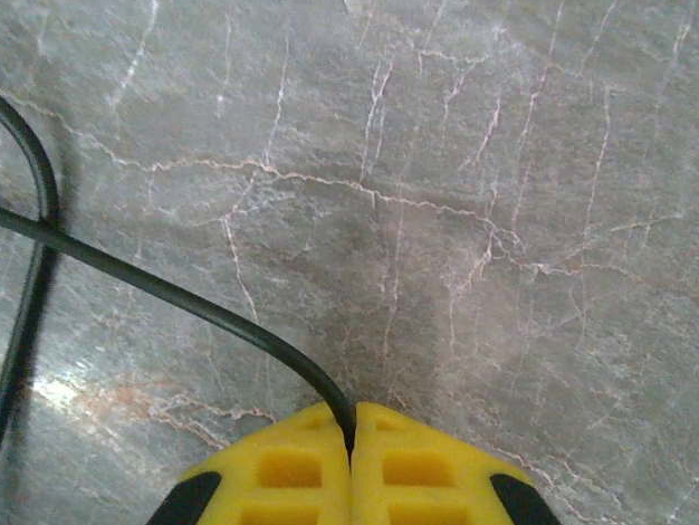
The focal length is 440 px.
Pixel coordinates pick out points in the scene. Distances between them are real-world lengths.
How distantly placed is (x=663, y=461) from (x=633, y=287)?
4.4 centimetres

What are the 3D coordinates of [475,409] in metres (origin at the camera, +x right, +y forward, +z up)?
(0.028, 0.097, -0.033)

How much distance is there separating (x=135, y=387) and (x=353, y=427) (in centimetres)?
4.7

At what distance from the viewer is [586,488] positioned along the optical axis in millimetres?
102

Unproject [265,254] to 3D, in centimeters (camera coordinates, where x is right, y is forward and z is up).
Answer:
(-1.7, 8.9, 0.2)

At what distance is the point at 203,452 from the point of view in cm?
9.4

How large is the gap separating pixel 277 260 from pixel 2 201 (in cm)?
5.4

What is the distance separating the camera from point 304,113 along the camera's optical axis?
0.086 m

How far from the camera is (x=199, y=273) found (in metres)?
0.089

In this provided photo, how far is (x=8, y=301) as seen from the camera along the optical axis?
8.7cm

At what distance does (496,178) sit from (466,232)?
13 mm

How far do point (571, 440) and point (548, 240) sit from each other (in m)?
0.047

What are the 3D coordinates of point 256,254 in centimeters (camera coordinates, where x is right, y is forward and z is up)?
(-1.9, 8.9, 0.2)

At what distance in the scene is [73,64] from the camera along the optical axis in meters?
0.082

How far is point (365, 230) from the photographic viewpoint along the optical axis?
9.0 centimetres

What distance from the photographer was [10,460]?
0.091 metres

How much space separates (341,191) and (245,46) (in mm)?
33

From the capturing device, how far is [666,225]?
0.095 m
